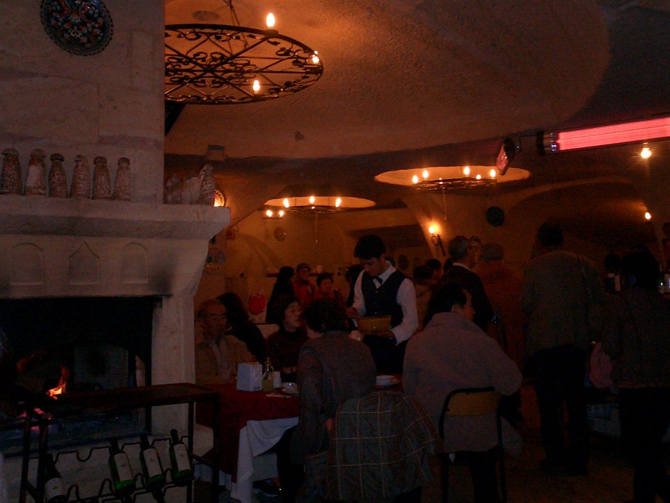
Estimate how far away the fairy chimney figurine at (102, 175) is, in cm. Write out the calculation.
Edges: (101, 156), (101, 199)
Physical size ≈ 18.7 cm
Apparent size = 199 − 156 = 43 px
Focal length ≈ 720 px
Distance from the camera = focal length × physical size ÷ apparent size = 720 × 18.7 ÷ 43 = 313.1 cm
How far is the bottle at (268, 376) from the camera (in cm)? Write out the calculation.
Edges: (268, 357), (268, 391)
Physical size ≈ 18.7 cm
Apparent size = 391 − 357 = 34 px
Distance from the camera = focal length × physical size ÷ apparent size = 720 × 18.7 ÷ 34 = 396.0 cm
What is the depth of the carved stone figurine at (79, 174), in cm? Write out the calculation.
Edges: (83, 155), (79, 198)
Physical size ≈ 18.7 cm
Apparent size = √((83 − 79)² + (198 − 155)²) = 43 px
Distance from the camera = focal length × physical size ÷ apparent size = 720 × 18.7 ÷ 43 = 313.1 cm
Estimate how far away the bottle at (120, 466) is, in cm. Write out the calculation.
Edges: (115, 439), (126, 498)
Physical size ≈ 24.0 cm
Apparent size = √((126 − 115)² + (498 − 439)²) = 60 px
Distance from the camera = focal length × physical size ÷ apparent size = 720 × 24.0 ÷ 60 = 288.0 cm
